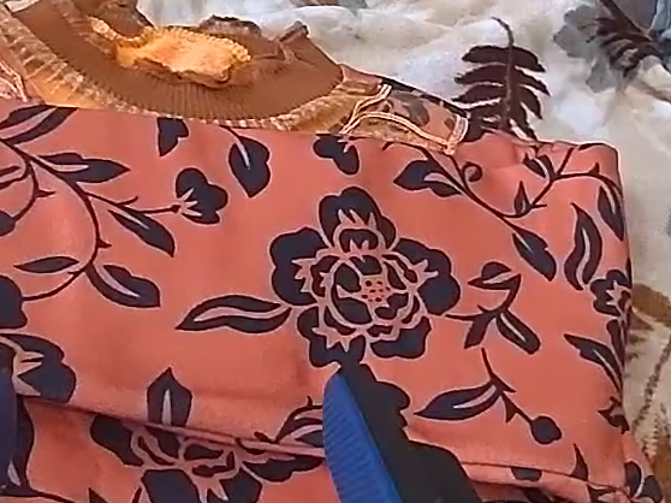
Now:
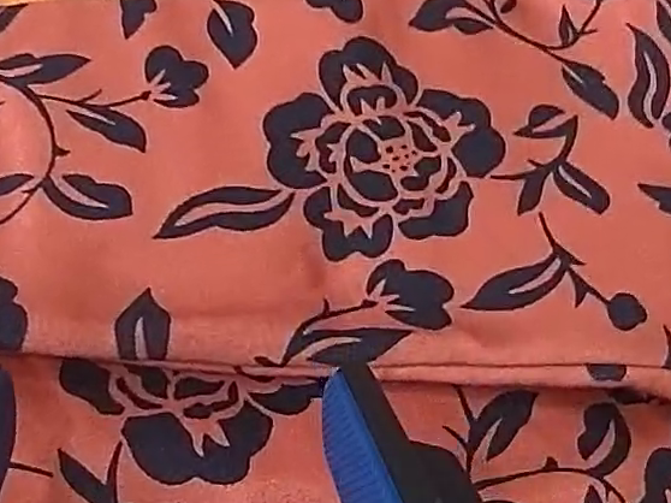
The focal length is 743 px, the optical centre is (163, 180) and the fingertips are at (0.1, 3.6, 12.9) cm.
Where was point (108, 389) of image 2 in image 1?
[131, 444]
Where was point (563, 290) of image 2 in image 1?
[496, 410]
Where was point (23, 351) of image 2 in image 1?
[67, 405]
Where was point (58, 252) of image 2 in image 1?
[97, 327]
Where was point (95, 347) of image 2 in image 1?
[129, 409]
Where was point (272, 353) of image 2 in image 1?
[268, 430]
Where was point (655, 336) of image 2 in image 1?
[567, 451]
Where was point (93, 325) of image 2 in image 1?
[126, 391]
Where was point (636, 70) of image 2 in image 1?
[574, 242]
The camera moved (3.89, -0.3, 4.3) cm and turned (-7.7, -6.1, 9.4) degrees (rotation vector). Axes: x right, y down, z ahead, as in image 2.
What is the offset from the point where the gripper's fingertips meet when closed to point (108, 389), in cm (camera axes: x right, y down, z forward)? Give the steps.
Match in image 1: (131, 444)
Lens distortion: small
Corrected for the turn = (131, 444) rotated by (7.7, 6.1, -9.4) degrees = (244, 332)
Disparity in x = 244 − 108 = 136 px
Pixels from centre = 244 − 163 = 81 px
Depth = (focal length × move right − pixels from centre × move ahead) ÷ disparity = (743 × 3.89 − 81 × 4.3) ÷ 136 = (2890.27 − 348.3) ÷ 136 = 2541.97 ÷ 136 = 18.7 cm
Right of the camera = (x − centre x) × depth ÷ focal length = (108 − 163) × 18.7 ÷ 743 = -1.4 cm
Down from the camera = (y − centre y) × depth ÷ focal length = (389 − 180) × 18.7 ÷ 743 = 5.3 cm
From the fingertips = (right, down, depth) − fingertips = (-1.4, 5.3, 18.7) − (0.1, 3.6, 12.9) = (-1.5, 1.7, 5.8) cm
Between the fingers? no
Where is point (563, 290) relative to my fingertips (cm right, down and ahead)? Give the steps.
Match in image 1: (496, 410)
Lens distortion: too large to triangulate
Depth ≈ 18.2 cm
Right of the camera ≈ 11.0 cm
Down from the camera ≈ 3.0 cm
From the fingertips = (right, down, depth) − fingertips = (11.0, 3.0, 18.2) − (0.1, 3.6, 12.9) = (10.9, -0.6, 5.3) cm
Between the fingers? no
